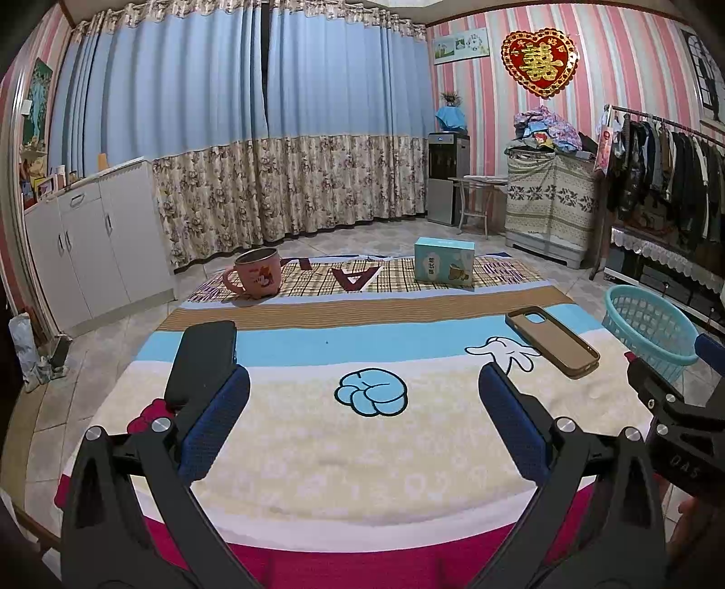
the camera and the spot at x=388, y=113 less than 3.6m apart? Yes
what is distance between the spot at x=561, y=256 and the spot at x=388, y=113
[meters] Number only. 2.18
Find the distance between the spot at x=364, y=174 and the camera. [meters] Number only. 2.70
Let me know the depth of the spot at x=207, y=409. [meters] Number only. 0.07
Range to the spot at x=535, y=134? [meters] Number only. 1.63
Report the depth value at the spot at x=561, y=256. [meters] Number only. 1.82
